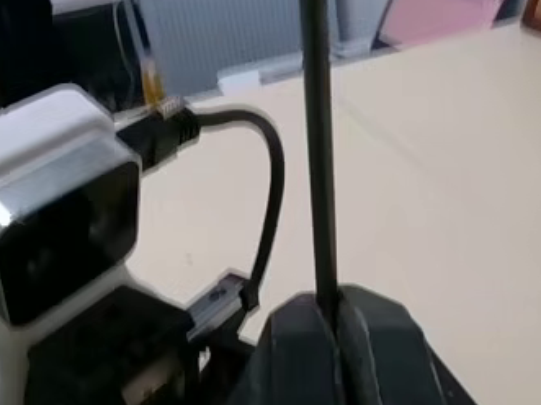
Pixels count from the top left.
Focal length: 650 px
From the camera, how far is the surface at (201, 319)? Close to 214 mm.
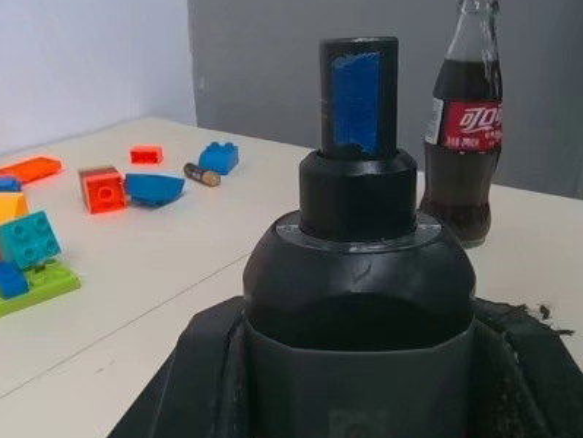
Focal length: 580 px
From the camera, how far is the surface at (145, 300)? Close to 361 mm.
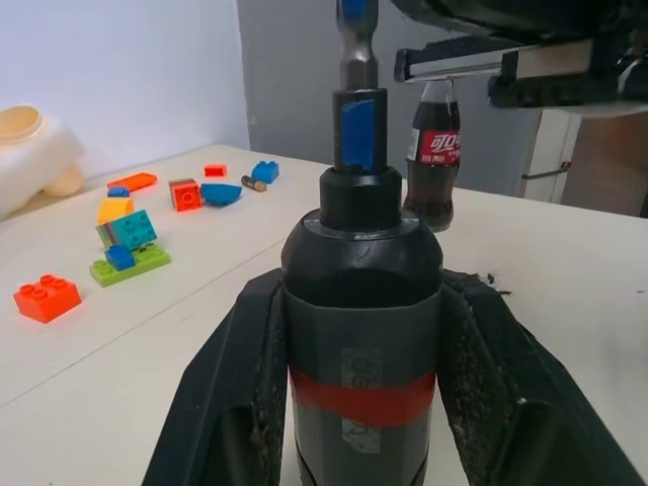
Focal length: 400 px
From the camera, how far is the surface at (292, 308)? Close to 81 mm.
